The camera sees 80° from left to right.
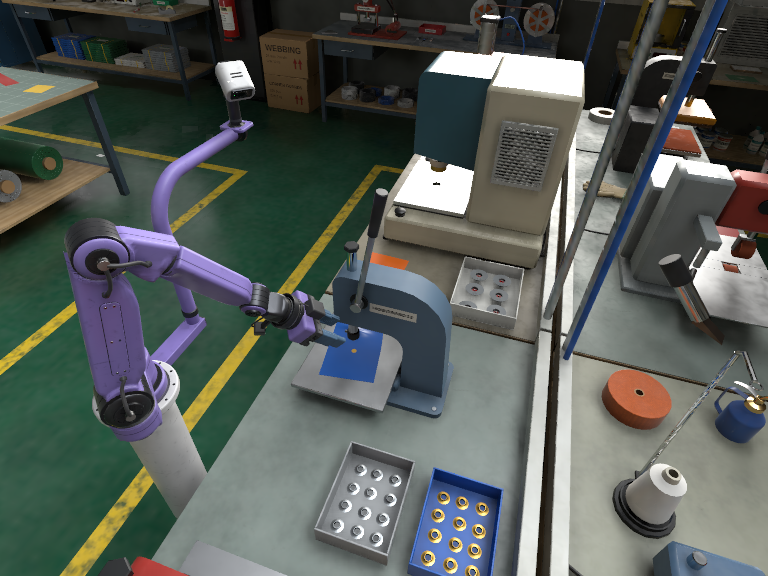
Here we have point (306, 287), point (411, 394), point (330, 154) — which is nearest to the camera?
point (411, 394)

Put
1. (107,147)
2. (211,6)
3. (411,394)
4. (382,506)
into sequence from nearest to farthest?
(382,506), (411,394), (107,147), (211,6)

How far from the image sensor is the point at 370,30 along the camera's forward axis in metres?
4.046

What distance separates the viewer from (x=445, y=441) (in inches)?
43.11

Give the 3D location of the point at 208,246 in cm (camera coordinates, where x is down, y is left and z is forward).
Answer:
(-27.0, 114.1, 300.0)

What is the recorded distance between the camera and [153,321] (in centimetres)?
247.4

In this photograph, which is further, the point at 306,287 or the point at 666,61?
the point at 306,287

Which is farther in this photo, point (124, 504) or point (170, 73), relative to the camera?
point (170, 73)

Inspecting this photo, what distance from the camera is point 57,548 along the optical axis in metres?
1.623

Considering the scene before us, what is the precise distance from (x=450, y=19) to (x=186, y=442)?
4.498 m

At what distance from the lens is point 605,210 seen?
1.929 m

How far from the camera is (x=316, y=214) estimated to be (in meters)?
3.332

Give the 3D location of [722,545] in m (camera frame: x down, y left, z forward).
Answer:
(0.522, -0.686, 0.936)

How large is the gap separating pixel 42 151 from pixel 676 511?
3.799 m

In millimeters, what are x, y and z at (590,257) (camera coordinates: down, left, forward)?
(-111, -749, 1673)

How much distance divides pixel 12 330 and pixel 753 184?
3193 millimetres

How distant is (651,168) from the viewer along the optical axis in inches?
33.87

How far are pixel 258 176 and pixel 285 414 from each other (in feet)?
9.765

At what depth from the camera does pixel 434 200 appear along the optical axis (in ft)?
5.554

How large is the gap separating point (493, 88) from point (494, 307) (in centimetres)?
64.2

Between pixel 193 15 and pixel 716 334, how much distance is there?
5519 millimetres

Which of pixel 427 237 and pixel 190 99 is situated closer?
pixel 427 237

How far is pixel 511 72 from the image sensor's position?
4.696ft
